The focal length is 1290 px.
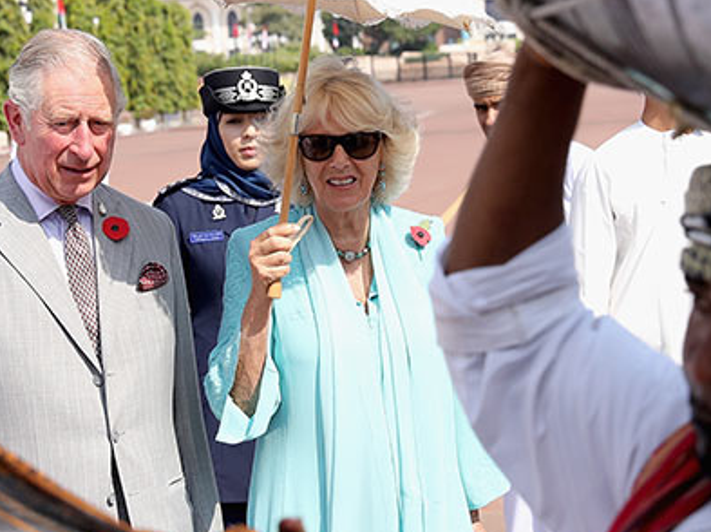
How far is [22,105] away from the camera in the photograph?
141 inches

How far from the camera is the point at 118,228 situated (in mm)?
3648

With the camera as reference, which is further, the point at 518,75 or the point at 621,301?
the point at 621,301

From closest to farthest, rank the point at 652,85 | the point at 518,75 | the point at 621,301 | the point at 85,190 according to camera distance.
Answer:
the point at 652,85, the point at 518,75, the point at 85,190, the point at 621,301

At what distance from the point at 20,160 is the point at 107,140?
0.81ft

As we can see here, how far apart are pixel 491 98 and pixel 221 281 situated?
160 cm

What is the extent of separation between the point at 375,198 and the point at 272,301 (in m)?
0.59

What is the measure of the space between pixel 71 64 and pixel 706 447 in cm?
266

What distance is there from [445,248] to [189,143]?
109ft

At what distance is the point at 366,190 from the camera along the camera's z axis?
13.1ft

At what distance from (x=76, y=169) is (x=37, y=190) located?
0.14m

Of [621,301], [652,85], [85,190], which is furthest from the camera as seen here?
[621,301]

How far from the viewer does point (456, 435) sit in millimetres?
3921

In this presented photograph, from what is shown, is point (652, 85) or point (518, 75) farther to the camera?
point (518, 75)

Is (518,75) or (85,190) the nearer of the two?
(518,75)

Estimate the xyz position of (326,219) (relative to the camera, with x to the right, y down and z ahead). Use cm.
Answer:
(-9, -14, 403)

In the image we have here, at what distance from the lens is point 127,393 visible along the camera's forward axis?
3.42 metres

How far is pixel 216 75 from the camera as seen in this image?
5.79m

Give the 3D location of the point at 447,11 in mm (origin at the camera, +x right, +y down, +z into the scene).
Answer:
(295, -814, 4140)

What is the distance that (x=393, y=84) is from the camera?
70396 mm

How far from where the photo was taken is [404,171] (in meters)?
4.17

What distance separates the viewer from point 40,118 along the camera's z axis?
3547 millimetres

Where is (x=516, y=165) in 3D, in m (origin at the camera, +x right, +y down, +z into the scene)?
(0.21, -0.13, 1.67)
